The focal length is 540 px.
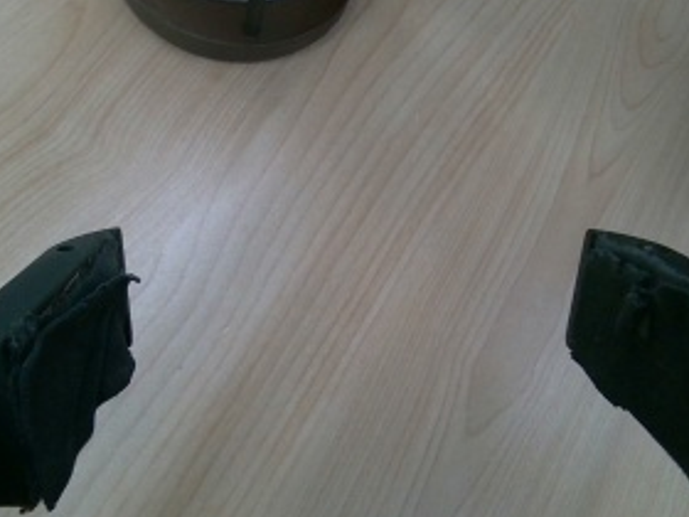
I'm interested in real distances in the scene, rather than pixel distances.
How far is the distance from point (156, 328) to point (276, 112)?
0.10 meters

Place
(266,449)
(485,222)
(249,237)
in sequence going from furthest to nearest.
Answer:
(485,222) > (249,237) > (266,449)

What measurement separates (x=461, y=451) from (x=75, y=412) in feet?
0.50

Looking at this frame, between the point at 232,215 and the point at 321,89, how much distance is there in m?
0.07

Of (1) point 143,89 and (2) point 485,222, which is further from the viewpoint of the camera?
(2) point 485,222

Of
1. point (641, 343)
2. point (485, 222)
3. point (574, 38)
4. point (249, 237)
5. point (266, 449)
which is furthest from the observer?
point (574, 38)

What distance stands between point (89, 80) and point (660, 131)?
0.26m

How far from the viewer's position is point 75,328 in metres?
0.07

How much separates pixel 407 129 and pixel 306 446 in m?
0.13

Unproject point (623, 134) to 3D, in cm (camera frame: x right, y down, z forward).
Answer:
(12.9, -5.8, 25.9)

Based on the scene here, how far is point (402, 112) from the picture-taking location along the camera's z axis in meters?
0.23

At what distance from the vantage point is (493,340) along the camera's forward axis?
21.1cm

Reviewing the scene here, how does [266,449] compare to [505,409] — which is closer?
[266,449]

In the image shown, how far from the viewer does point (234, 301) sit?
191 millimetres

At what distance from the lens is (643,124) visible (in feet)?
0.87

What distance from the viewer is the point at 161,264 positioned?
0.616 feet

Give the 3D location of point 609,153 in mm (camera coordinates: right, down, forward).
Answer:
(120, -48, 253)

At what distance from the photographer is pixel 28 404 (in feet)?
0.21

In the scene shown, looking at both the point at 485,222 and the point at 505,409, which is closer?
the point at 505,409

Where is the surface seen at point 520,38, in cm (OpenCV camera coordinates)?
(8.4, -10.6, 26.2)

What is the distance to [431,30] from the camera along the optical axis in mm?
250

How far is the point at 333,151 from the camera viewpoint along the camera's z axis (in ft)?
0.72

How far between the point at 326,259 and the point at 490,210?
0.07m
